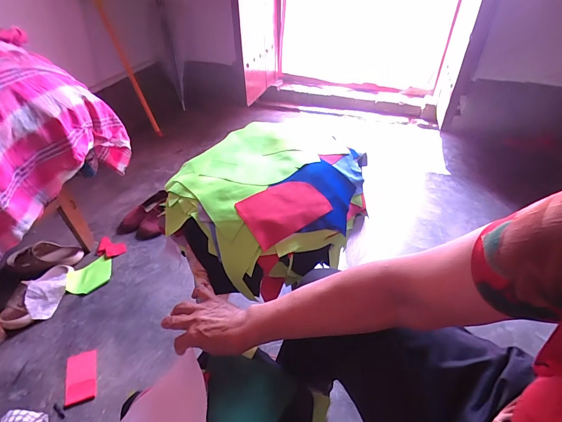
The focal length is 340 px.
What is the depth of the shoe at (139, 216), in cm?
123.7
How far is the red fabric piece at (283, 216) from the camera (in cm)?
56.4
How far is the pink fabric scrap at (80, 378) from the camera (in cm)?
81.0
